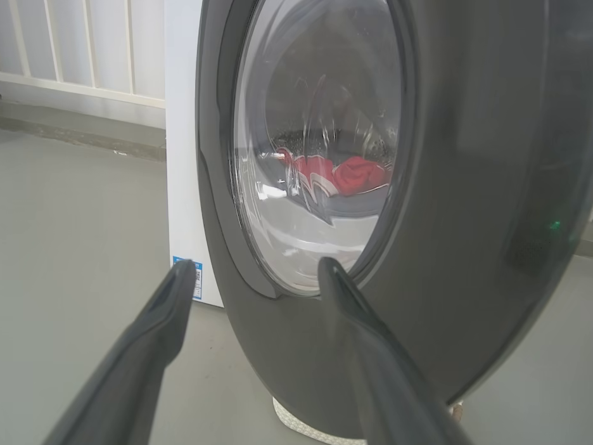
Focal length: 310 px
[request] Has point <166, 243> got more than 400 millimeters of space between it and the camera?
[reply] yep
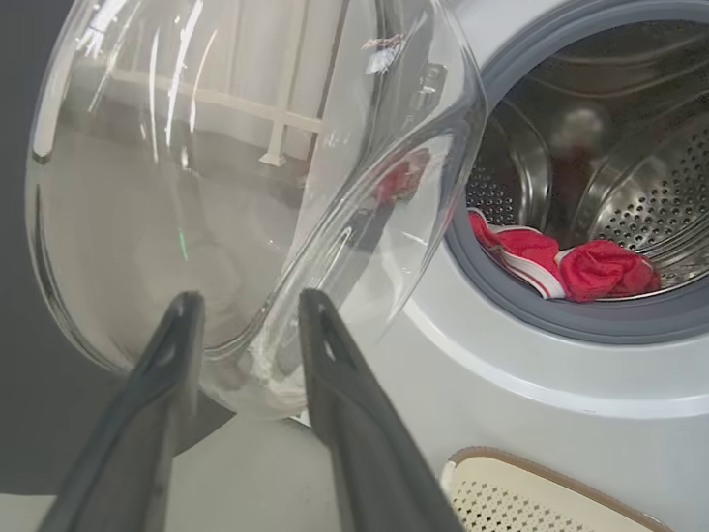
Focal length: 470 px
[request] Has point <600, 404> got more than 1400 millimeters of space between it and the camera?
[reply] nope
